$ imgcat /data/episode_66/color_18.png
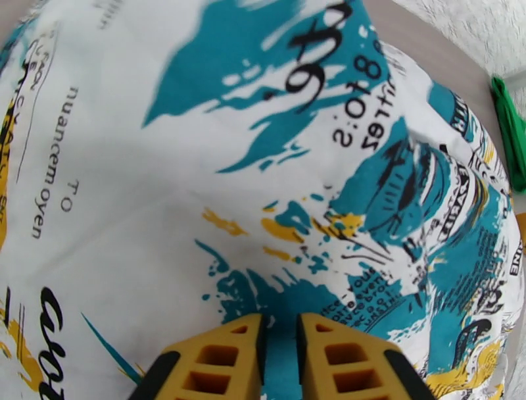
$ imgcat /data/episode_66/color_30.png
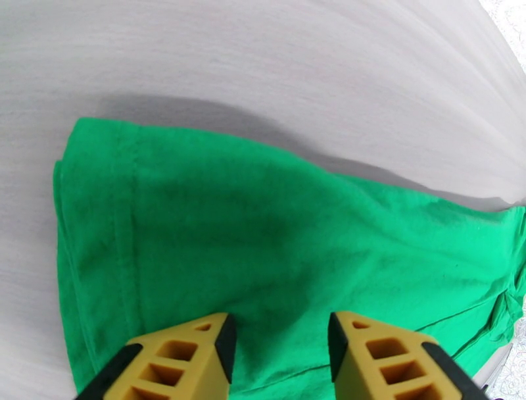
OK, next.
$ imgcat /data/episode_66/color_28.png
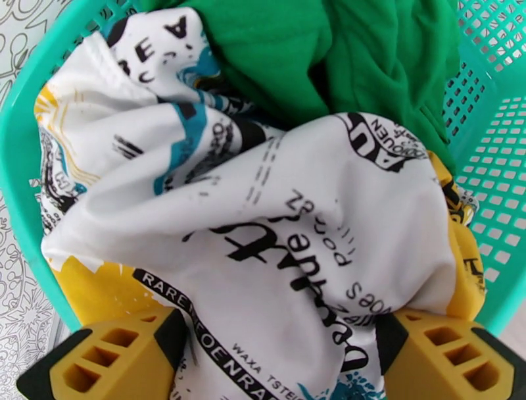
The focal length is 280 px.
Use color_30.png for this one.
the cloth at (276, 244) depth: 0.10 metres.
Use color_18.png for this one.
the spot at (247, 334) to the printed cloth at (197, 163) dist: 0.05 metres.
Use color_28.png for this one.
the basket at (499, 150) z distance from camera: 0.14 metres.
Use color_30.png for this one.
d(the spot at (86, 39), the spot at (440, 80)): 0.22 metres.
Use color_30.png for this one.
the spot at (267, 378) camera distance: 0.10 metres.
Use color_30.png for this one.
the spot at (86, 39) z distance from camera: 0.07 metres.
